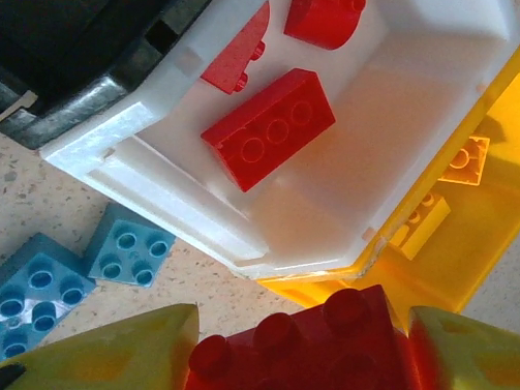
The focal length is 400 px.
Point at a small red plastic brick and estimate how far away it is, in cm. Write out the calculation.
Position in the image: (322, 365)
Opposite edges: (190, 356), (402, 356)
Span in pixels = 402 - 190 = 212 px
True span: about 4.2 cm
Distance from the camera = focal length * true span / span in pixels = 400 * 4.2 / 212 = 7.9 cm
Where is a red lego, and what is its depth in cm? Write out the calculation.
Position in the image: (287, 114)
Opposite edges: (223, 162), (322, 87)
Span in pixels = sqrt((322 - 223)^2 + (162 - 87)^2) = 124 px
True span: about 6.3 cm
Distance from the camera = focal length * true span / span in pixels = 400 * 6.3 / 124 = 20.3 cm
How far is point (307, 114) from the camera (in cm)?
20.8
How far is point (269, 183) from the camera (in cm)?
23.9
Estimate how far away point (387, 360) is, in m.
0.071
